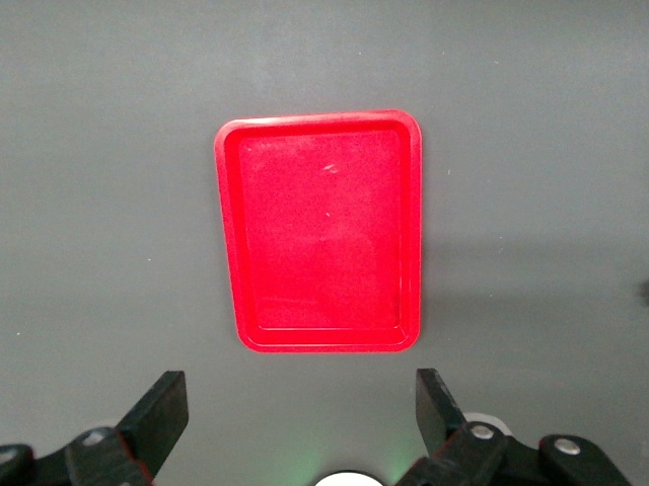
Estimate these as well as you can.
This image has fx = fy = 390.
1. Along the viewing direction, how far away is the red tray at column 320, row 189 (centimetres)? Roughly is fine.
~54 centimetres.
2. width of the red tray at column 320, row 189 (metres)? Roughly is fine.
~0.26 metres.
